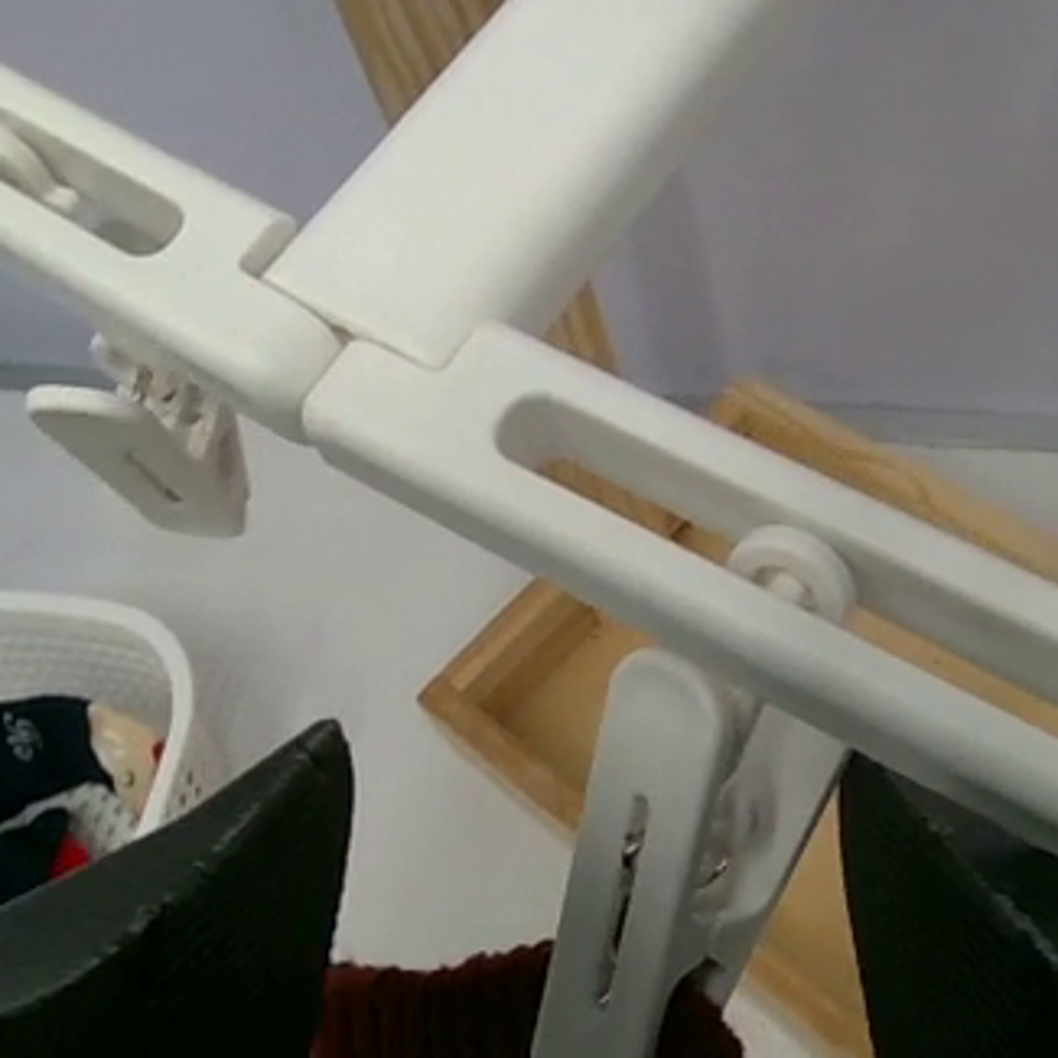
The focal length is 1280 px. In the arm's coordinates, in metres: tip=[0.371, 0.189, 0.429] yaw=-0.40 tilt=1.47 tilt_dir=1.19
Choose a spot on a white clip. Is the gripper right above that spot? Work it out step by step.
White clip: pixel (642, 932)
Spot straight below the gripper: (589, 758)
Offset right in the image ≈ 0.009 m
Offset up in the image ≈ -0.026 m
Image right, in the arm's axes = (cos(yaw), sin(yaw)) = (cos(-0.40), sin(-0.40)) = (0.921, -0.389)
Image up, in the arm's axes = (-sin(yaw), cos(yaw)) = (0.389, 0.921)
Move = offset right × image right + offset up × image up = 0.009 × (0.921, -0.389) + (-0.026) × (0.389, 0.921) = (-0.002, -0.027) m
New position = tip + move = (0.371, 0.189) + (-0.002, -0.027) = (0.369, 0.162) m
Length of the move = √((-0.002)² + (-0.027)²) = 0.027 m
Lined up (within 0.02 m)? 0.027 ≥ 0.02, so no
